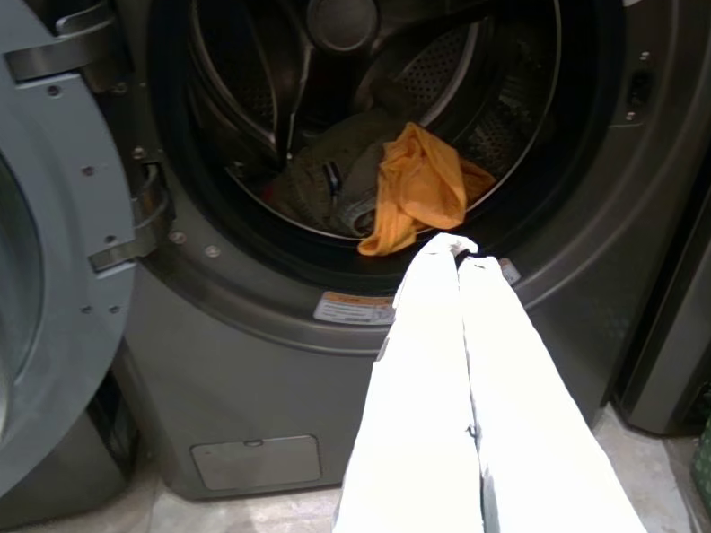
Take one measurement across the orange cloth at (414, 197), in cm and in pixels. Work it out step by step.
Actual size ≈ 16.6 cm
Edges: (374, 255), (451, 147)
Size in the image = √((451 − 374)² + (255 − 147)²) = 133 px
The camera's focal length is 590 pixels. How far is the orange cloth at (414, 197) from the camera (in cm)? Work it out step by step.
Distance from the camera = focal length × actual size ÷ size in the image = 590 × 16.6 ÷ 133 = 73.6 cm
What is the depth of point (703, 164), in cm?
67.8
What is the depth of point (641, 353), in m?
0.88
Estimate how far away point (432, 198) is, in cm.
72.4
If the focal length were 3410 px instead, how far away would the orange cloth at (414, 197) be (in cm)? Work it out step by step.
Distance from the camera = focal length × actual size ÷ size in the image = 3410 × 16.6 ÷ 133 = 425.6 cm
